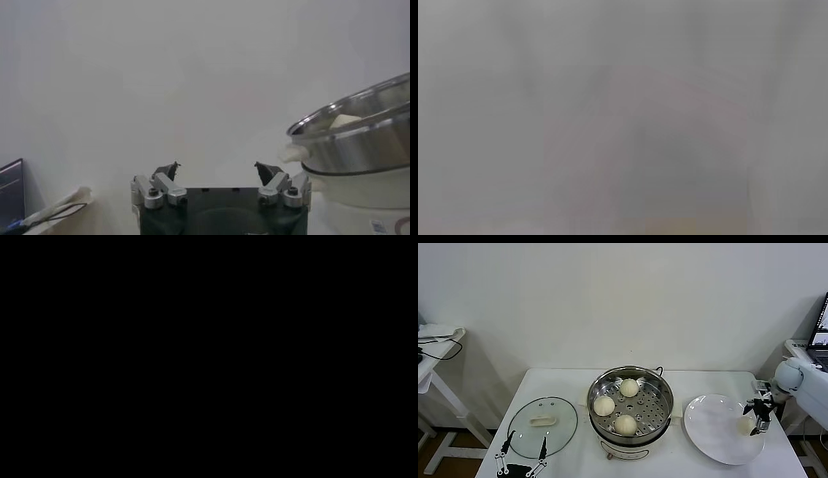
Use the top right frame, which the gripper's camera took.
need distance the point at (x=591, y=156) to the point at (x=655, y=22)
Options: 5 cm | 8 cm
8 cm
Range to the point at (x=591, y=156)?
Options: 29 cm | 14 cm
29 cm
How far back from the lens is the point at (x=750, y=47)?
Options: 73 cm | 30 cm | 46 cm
30 cm
